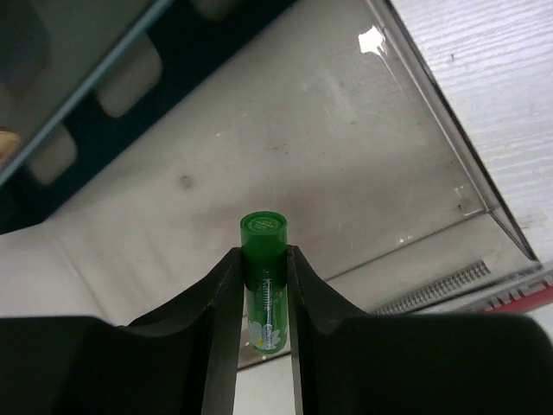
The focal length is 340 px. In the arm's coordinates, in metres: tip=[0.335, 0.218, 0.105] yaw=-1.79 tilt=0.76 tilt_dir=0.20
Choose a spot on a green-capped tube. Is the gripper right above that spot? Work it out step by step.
Green-capped tube: pixel (264, 285)
Going straight down, the gripper lands at: (266, 254)
Error right in the picture ≈ 0.003 m
Error up in the picture ≈ -0.011 m
Picture right, in the arm's axes = (cos(yaw), sin(yaw)) = (cos(-1.79), sin(-1.79)) = (-0.217, -0.976)
Picture up, in the arm's axes = (-sin(yaw), cos(yaw)) = (0.976, -0.217)
Move = error right × picture right + error up × picture up = 0.003 × (-0.217, -0.976) + (-0.011) × (0.976, -0.217) = (-0.011, -0.001) m
Goal = tip + move = (0.335, 0.218) + (-0.011, -0.001) = (0.324, 0.217) m
Distance to move = √((-0.011)² + (-0.001)²) = 0.011 m
Lined up (within 0.02 m)? 0.011 < 0.02, so yes
